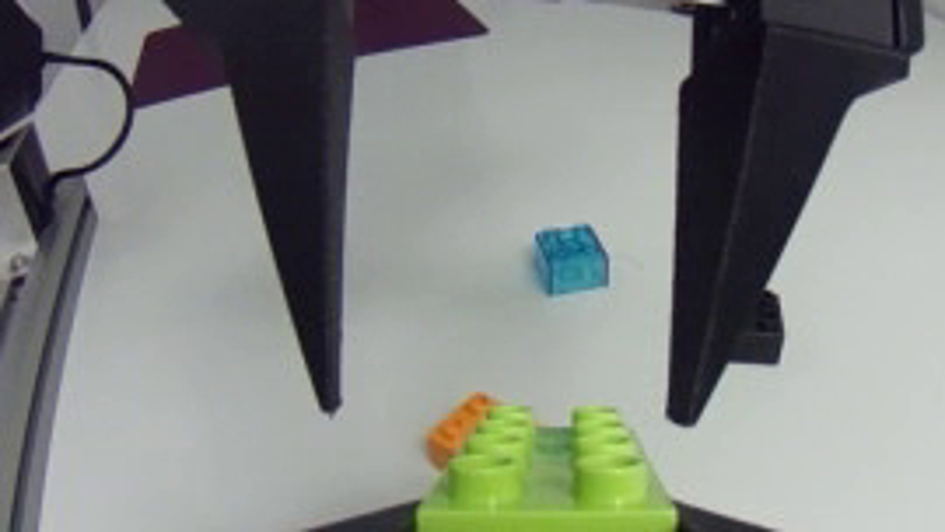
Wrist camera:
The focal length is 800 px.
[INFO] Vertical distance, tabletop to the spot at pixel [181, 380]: 0 mm
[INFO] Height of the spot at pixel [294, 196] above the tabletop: 185 mm
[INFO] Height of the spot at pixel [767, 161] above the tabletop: 183 mm
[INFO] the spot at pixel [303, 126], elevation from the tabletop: 196 mm
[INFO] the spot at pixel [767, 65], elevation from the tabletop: 199 mm
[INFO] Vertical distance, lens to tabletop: 249 mm
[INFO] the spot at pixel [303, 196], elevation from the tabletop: 185 mm
